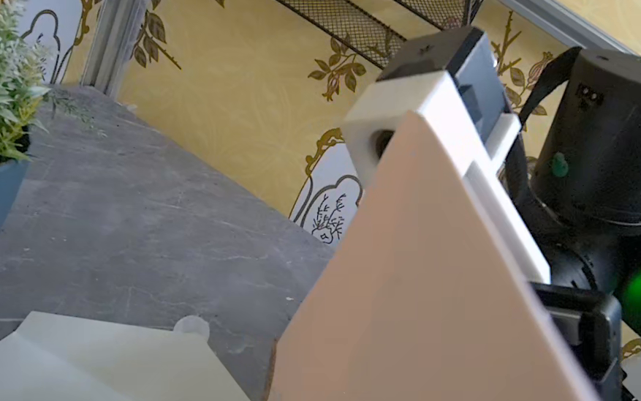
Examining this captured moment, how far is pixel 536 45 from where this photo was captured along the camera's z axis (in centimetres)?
67.1

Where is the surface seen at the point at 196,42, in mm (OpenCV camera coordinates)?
(-188, -225, 806)

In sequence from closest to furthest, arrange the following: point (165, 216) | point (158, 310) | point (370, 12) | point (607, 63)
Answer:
point (607, 63)
point (158, 310)
point (165, 216)
point (370, 12)

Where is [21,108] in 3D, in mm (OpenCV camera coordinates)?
(-160, -44, 281)

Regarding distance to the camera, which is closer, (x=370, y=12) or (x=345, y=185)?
(x=370, y=12)

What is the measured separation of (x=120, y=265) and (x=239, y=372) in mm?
147

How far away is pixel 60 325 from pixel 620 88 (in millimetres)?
380

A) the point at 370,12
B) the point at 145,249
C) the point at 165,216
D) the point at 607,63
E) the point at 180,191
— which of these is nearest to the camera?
the point at 607,63

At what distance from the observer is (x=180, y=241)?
54.5 centimetres

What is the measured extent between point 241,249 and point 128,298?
18.5 centimetres

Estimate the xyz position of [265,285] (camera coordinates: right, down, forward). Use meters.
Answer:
(-0.060, 0.092, 0.554)

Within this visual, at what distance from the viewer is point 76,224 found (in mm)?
484

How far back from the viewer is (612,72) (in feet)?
0.618

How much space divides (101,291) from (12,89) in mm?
193

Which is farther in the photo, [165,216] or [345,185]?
[345,185]

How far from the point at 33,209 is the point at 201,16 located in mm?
431

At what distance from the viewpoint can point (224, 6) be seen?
2.579 feet

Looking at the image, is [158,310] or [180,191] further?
[180,191]

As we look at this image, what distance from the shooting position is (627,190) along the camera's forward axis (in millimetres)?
188

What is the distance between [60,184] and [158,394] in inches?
10.58

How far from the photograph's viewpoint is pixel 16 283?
38.7 centimetres

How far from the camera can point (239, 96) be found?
0.804 m

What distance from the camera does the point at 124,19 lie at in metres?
0.796
